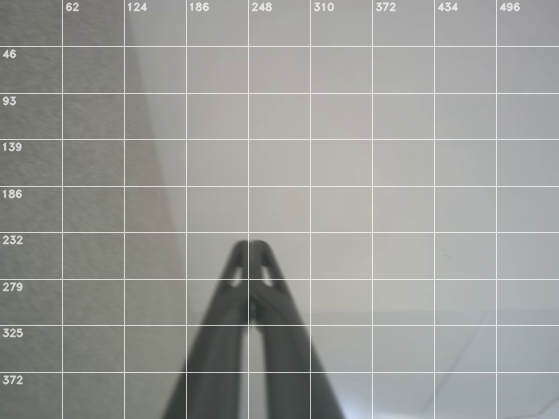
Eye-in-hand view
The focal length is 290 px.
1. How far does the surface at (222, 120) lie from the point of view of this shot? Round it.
54 cm, roughly.
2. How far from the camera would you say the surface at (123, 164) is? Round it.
Roughly 25 cm.
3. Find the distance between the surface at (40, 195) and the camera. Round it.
It's 15 cm away.
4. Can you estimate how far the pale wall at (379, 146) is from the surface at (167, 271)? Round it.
My estimate is 44 cm.
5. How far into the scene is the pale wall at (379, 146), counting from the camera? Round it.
I'd say 55 cm.
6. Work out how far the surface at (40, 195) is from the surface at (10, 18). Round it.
It's about 10 cm.
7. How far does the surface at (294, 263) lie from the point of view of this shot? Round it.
Depth: 71 cm.
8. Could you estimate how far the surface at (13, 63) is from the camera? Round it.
Somewhere near 14 cm.
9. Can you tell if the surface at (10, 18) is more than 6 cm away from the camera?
Yes
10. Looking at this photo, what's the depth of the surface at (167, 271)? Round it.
Maybe 36 cm.
